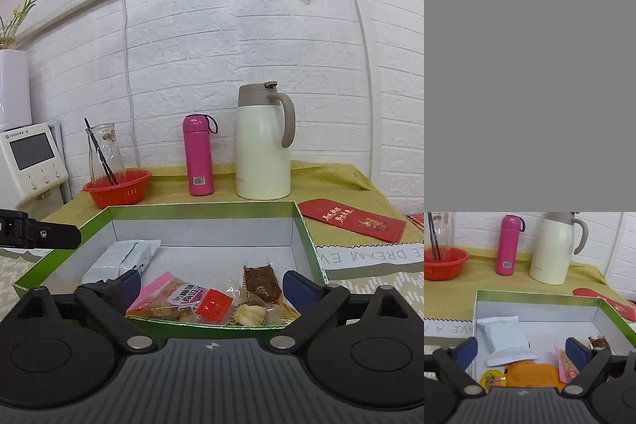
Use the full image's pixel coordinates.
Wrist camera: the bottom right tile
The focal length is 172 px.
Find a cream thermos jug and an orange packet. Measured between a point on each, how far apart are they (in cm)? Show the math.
Cream thermos jug: pixel (553, 246), depth: about 52.0 cm
Orange packet: pixel (533, 375), depth: about 20.7 cm
Gap in the image plane: about 27.5 cm
Depth gap = 52.0 - 20.7 = 31.3 cm
Total distance = sqrt(gap in the image plane^2 + depth gap^2) = sqrt(27.5^2 + 31.3^2) = 41.7 cm
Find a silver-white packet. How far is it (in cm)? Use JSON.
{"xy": [505, 341], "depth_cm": 25.2}
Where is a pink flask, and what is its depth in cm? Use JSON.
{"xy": [508, 244], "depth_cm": 52.7}
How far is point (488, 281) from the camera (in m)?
0.504
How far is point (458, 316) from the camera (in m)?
0.333
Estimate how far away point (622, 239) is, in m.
0.666
